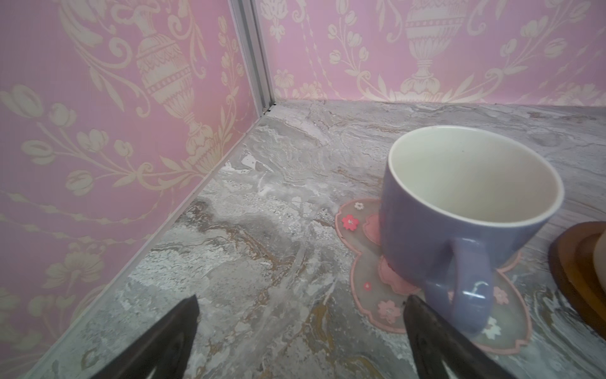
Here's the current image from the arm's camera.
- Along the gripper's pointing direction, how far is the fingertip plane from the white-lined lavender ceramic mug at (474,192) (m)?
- Roughly 0.085 m
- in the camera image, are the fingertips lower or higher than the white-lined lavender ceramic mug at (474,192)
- Lower
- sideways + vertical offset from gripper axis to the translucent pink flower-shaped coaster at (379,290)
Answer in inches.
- 2.5 in to the right; 2.3 in down
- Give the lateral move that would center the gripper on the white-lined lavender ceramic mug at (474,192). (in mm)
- 140 mm to the right
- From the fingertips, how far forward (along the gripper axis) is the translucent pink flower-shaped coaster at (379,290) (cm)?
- Roughly 5.4 cm
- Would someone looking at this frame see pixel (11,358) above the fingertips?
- No
